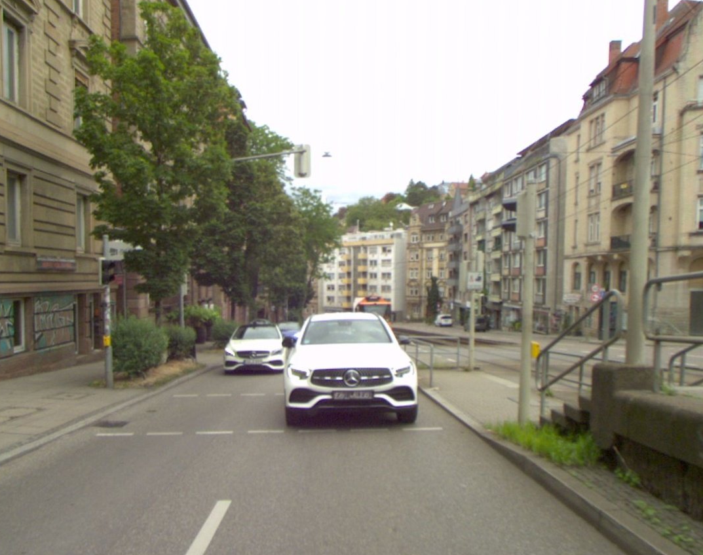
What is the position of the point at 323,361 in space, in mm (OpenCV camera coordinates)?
(-468, 1268, 8825)

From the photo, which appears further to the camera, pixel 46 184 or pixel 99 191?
pixel 99 191

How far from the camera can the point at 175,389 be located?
13.5 m

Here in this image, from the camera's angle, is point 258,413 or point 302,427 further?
point 258,413

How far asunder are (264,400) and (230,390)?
6.38ft

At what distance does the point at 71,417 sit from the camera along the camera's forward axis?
9387 mm

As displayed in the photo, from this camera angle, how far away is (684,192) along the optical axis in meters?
38.6

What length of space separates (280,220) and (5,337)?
51.2ft

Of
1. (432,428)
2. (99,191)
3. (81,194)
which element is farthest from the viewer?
(99,191)

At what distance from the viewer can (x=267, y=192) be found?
89.9 ft

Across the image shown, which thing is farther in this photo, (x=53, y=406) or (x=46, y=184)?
(x=46, y=184)

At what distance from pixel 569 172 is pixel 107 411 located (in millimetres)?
55591

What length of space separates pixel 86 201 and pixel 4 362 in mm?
6745

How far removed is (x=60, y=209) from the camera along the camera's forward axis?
15.8m

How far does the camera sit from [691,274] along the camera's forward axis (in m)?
38.9

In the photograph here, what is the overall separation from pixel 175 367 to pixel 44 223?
519 cm

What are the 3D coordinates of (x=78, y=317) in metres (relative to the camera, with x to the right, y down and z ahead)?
(-8.36, 1.23, 17.25)

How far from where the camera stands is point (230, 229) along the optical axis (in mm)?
25840

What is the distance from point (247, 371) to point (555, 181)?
161ft

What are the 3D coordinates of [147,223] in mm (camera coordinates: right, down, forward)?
(-4774, -1224, 13447)

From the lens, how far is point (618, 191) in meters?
45.0

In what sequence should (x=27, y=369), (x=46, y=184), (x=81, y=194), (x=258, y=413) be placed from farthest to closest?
1. (x=81, y=194)
2. (x=46, y=184)
3. (x=27, y=369)
4. (x=258, y=413)

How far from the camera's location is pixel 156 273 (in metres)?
14.6
